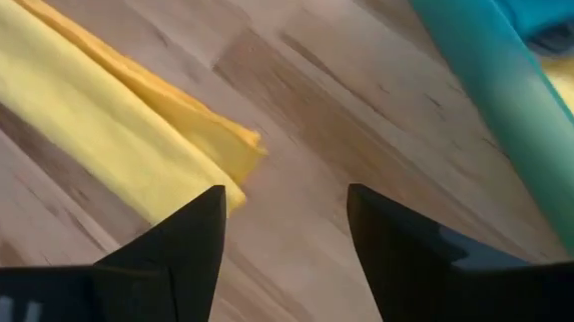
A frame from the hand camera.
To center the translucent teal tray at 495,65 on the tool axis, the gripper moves 11cm to the right and 4cm up.
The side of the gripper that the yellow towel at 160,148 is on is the left.
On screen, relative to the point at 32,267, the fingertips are higher.
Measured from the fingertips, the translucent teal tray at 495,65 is 13cm away.
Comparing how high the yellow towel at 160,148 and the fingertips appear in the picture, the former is higher.
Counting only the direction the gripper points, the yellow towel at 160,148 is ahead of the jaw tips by 11cm.
